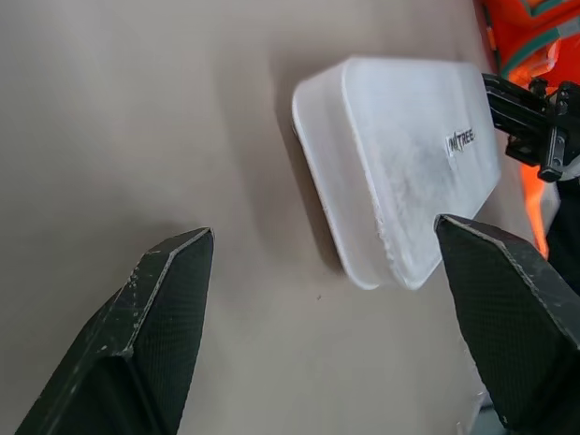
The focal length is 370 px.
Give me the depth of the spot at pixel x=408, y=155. 14 centimeters.
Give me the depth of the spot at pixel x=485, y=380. 8 centimeters.
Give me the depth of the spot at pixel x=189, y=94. 11 centimeters.
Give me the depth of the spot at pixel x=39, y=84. 8 centimeters.
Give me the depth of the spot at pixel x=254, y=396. 11 centimeters.
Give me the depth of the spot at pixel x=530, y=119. 28 centimeters.
